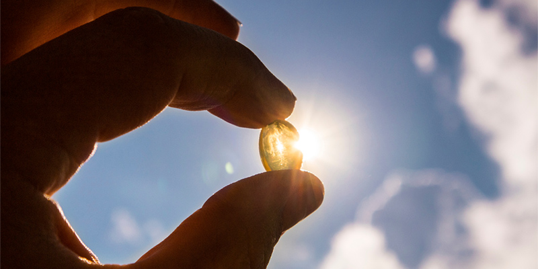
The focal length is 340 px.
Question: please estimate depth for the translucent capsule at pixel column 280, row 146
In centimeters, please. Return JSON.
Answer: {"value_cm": 9.0}

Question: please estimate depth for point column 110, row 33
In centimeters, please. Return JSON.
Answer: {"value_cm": 5.4}

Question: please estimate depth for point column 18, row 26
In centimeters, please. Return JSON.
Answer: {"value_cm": 6.0}

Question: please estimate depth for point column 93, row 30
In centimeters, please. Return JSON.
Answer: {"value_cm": 5.4}

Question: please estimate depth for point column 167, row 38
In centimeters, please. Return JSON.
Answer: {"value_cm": 5.8}

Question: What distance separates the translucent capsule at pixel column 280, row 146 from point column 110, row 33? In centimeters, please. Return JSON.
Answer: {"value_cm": 4.9}

